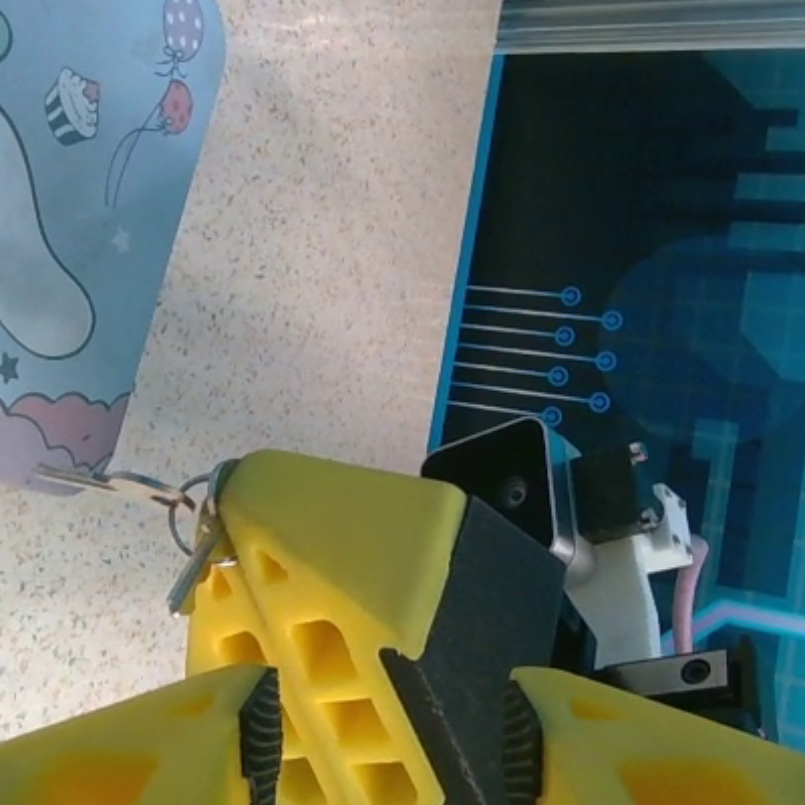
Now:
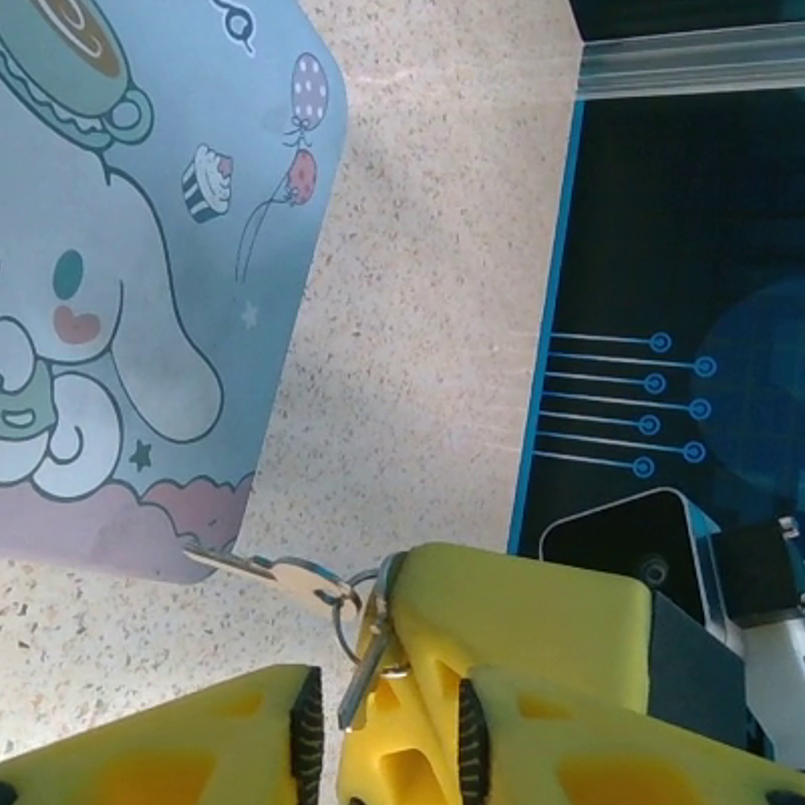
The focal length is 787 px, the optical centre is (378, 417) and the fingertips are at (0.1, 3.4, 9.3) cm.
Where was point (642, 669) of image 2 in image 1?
[445, 560]
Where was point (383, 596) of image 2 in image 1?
[213, 498]
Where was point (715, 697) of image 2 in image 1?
[521, 580]
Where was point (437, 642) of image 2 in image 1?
[259, 535]
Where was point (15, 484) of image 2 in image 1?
out of view
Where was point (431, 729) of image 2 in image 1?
[257, 612]
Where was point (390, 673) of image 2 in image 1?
[220, 563]
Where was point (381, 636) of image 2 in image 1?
[211, 534]
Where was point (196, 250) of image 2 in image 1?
[62, 172]
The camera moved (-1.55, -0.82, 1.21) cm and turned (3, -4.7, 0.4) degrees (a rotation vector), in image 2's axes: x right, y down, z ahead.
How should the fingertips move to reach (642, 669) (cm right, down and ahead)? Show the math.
In image 1: (445, 560)
Lens distortion: small
Without the rotation = (445, 560) rotated by (-3, 4.7, -0.4) degrees = (513, 604)
Shift in x = 513 − 642 = -129 px
Pixels from centre = 513 − 378 = 135 px
Depth = (focal length × move right − pixels from centre × move ahead) ÷ shift = (787 × (-1.55) − 135 × 1.21) ÷ (-129) = (-1219.85 − 163.35) ÷ (-129) = -1383.2 ÷ (-129) = 10.7 cm
Right of the camera = (x − centre x) × depth ÷ focal length = (642 − 378) × 10.7 ÷ 787 = 3.6 cm
Down from the camera = (y − centre y) × depth ÷ focal length = (669 − 417) × 10.7 ÷ 787 = 3.4 cm
Offset = (right, down, depth) − fingertips = (3.6, 3.4, 10.7) − (0.1, 3.4, 9.3) = (3.5, 0.0, 1.4) cm
Is that point where the fingertips would close? maybe
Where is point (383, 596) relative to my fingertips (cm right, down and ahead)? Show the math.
In image 1: (213, 498)
Lens distortion: small
Without the rotation = (213, 498) rotated by (-3, 4.7, -0.4) degrees = (279, 539)
Shift in x = 279 − 383 = -104 px
Pixels from centre = 279 − 378 = -99 px
Depth = (focal length × move right − pixels from centre × move ahead) ÷ shift = (787 × (-1.55) − (-99) × 1.21) ÷ (-104) = (-1219.85 − (-119.79)) ÷ (-104) = -1100.06 ÷ (-104) = 10.6 cm
Right of the camera = (x − centre x) × depth ÷ focal length = (383 − 378) × 10.6 ÷ 787 = 0.1 cm
Down from the camera = (y − centre y) × depth ÷ focal length = (596 − 417) × 10.6 ÷ 787 = 2.4 cm
Offset = (right, down, depth) − fingertips = (0.1, 2.4, 10.6) − (0.1, 3.4, 9.3) = (0.0, -1.0, 1.3) cm
Is that point where the fingertips would close? no
